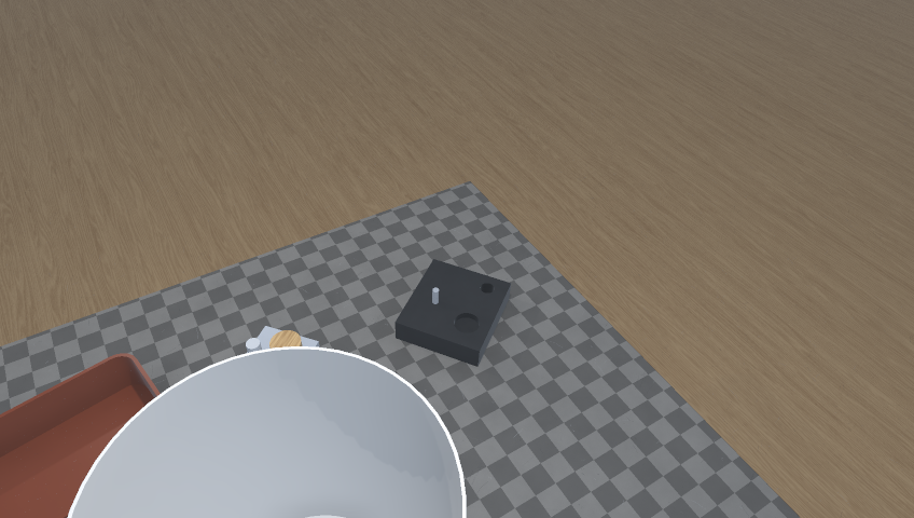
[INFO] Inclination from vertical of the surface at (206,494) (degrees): 11°
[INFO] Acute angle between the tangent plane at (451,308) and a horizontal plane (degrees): 0°
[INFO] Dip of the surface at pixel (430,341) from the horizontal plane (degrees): 90°
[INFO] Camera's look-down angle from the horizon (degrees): 45°
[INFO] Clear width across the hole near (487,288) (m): 0.017 m
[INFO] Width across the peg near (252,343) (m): 0.015 m
